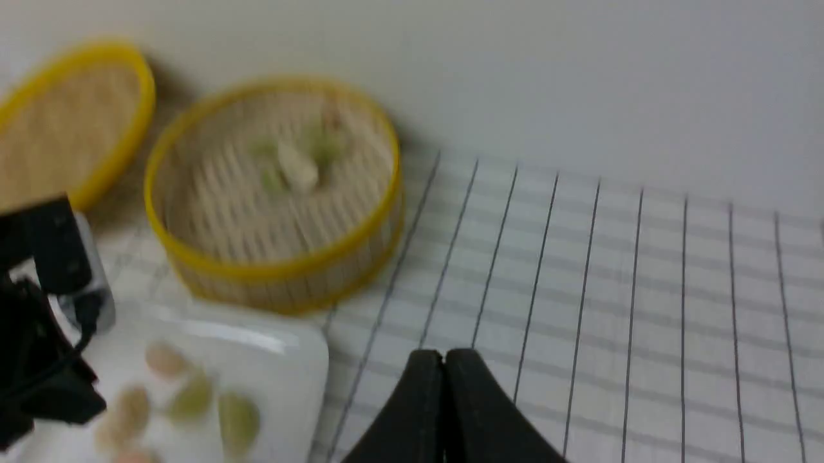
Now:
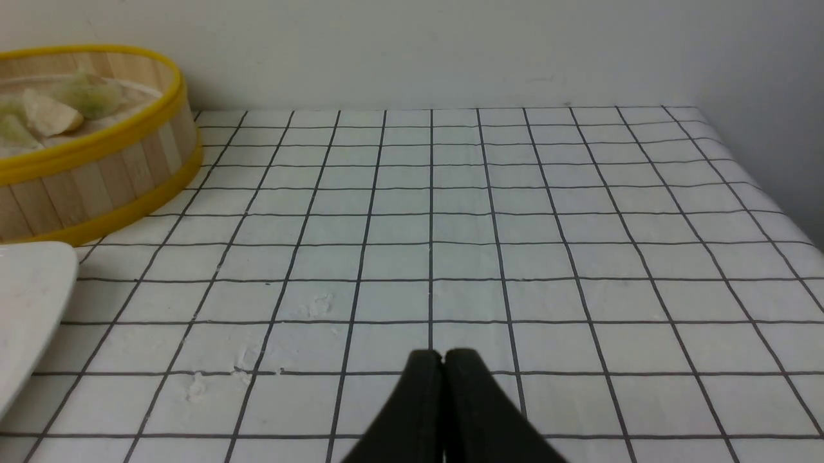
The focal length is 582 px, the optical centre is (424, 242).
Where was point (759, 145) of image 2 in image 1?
out of view
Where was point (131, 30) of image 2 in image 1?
[357, 80]
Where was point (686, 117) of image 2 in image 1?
out of view
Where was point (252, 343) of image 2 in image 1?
hidden
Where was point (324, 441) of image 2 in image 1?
out of view
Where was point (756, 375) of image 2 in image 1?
out of view
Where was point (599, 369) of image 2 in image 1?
out of view
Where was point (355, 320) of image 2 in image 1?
hidden
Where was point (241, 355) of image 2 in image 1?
hidden
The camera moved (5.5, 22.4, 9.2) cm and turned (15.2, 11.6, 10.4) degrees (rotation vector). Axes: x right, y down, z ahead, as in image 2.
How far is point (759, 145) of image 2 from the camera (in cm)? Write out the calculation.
In image 1: out of view, so can't triangulate
Depth by eye ≈ 63.1 cm
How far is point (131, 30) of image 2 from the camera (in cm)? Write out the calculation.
In image 1: (357, 80)
Lens distortion: small
Corrected for the turn = (357, 80) rotated by (-15.2, -11.6, -10.4) degrees = (223, 260)
Disparity in y = 260 - 30 = 230 px
Pixels from centre = 260 - 242 = 18 px
Depth = (focal length × move down - pixels from centre × move ahead) / disparity = (582 × 22.4 - 18 × 9.2) / 230 = (13036.8 - 165.6) / 230 = 12871.2 / 230 = 56.0 cm
